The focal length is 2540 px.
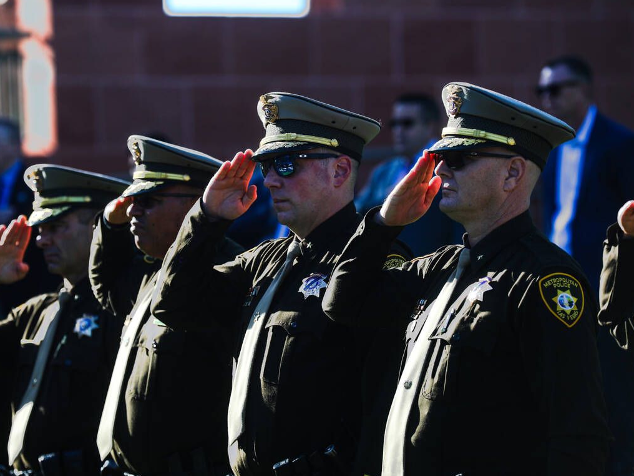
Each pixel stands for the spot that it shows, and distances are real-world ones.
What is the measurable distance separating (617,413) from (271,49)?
7.25 m

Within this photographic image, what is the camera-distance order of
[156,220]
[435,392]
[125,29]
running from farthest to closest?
1. [125,29]
2. [156,220]
3. [435,392]

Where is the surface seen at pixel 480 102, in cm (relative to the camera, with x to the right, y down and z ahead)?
(49, -40, 761)

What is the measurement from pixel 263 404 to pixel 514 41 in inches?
419

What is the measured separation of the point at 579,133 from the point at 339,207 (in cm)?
499

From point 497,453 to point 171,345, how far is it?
289 centimetres

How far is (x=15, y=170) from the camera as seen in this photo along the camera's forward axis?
56.7 feet

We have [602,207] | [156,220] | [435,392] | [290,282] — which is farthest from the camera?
[602,207]

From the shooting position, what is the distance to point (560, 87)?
46.3 ft

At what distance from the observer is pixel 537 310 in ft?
22.9

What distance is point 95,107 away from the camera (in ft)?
60.4

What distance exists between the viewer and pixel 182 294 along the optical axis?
885 centimetres

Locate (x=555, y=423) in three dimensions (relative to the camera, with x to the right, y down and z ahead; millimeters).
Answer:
(638, 498, 6821)

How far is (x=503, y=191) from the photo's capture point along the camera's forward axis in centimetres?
749

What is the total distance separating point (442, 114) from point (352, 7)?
109 cm

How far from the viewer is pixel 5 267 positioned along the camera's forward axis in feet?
38.4

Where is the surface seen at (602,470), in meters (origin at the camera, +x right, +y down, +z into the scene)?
(0.77, 0.62, 6.86)

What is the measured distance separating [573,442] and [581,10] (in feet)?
39.6

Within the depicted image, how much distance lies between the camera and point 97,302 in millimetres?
11488

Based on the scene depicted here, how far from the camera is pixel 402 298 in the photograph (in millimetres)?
7948

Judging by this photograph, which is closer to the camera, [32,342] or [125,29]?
[32,342]

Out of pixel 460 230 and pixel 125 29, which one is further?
pixel 125 29

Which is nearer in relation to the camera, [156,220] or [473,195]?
[473,195]
